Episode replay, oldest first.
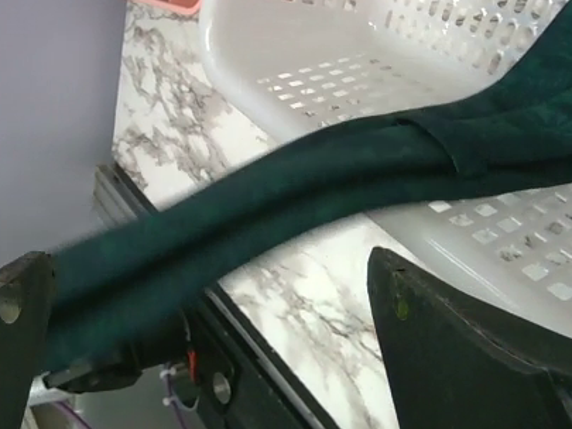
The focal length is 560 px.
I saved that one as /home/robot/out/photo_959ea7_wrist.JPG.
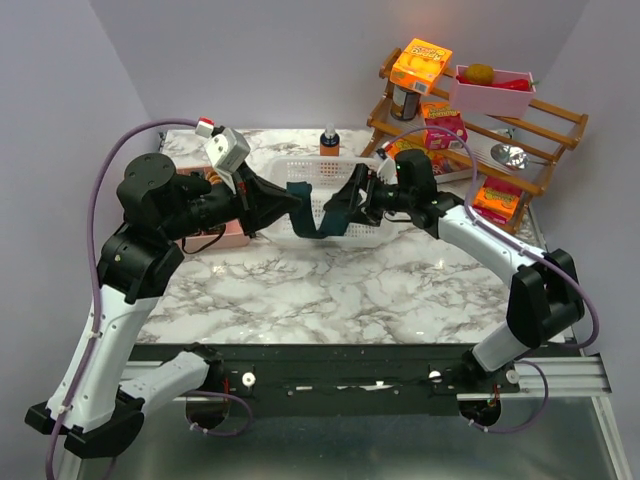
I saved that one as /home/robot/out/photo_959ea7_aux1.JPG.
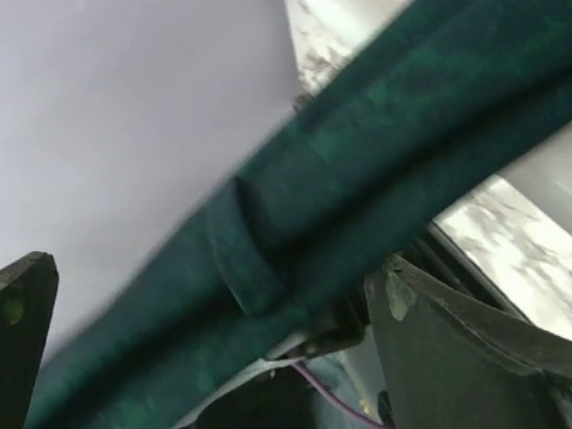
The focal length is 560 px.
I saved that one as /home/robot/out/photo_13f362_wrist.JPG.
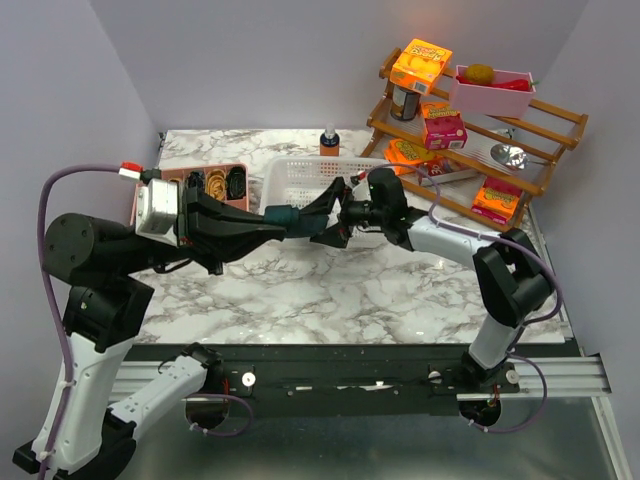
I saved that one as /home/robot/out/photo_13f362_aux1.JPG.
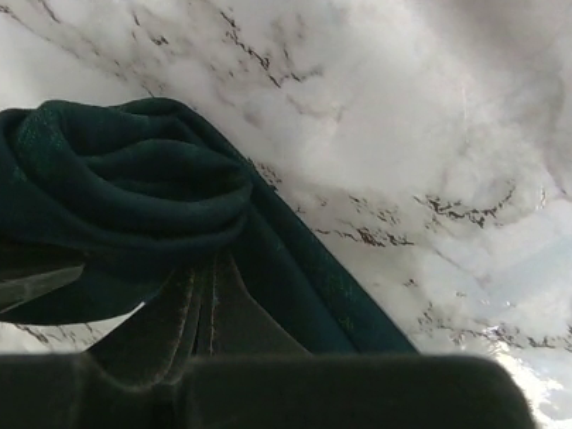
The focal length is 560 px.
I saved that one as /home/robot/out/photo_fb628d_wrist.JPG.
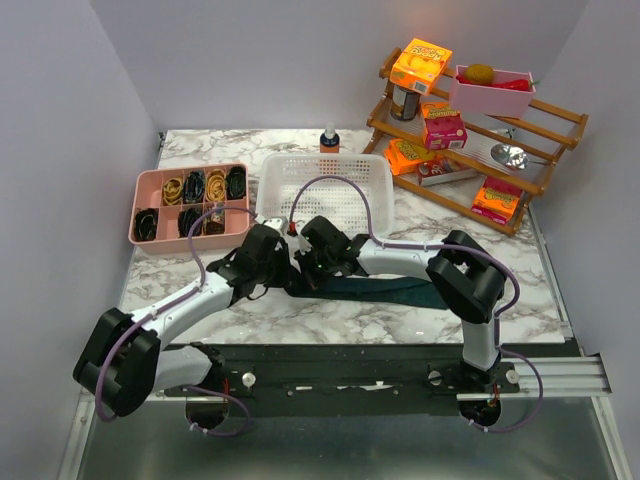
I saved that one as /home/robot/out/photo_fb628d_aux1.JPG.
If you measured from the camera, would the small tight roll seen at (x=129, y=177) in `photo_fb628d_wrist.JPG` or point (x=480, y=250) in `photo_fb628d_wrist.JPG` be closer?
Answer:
Of the small tight roll seen at (x=129, y=177) in `photo_fb628d_wrist.JPG` and point (x=480, y=250) in `photo_fb628d_wrist.JPG`, the one in front from the camera's view is the small tight roll seen at (x=129, y=177) in `photo_fb628d_wrist.JPG`.
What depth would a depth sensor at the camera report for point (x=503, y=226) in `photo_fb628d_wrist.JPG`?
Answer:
Looking through the camera, point (x=503, y=226) in `photo_fb628d_wrist.JPG` is about 5.3 inches away.
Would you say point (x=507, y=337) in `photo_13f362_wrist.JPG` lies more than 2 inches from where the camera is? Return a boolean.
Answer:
true
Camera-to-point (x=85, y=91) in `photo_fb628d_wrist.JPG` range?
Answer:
Along the camera's viewing axis, point (x=85, y=91) in `photo_fb628d_wrist.JPG` is 5.9 inches out.
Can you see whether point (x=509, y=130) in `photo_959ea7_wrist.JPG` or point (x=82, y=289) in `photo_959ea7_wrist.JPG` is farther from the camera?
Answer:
Of point (x=509, y=130) in `photo_959ea7_wrist.JPG` and point (x=82, y=289) in `photo_959ea7_wrist.JPG`, the more distant from the viewpoint is point (x=509, y=130) in `photo_959ea7_wrist.JPG`.
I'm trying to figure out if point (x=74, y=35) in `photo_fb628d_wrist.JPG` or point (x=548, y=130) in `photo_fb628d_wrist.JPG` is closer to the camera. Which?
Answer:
Of point (x=74, y=35) in `photo_fb628d_wrist.JPG` and point (x=548, y=130) in `photo_fb628d_wrist.JPG`, nearest the camera position is point (x=548, y=130) in `photo_fb628d_wrist.JPG`.
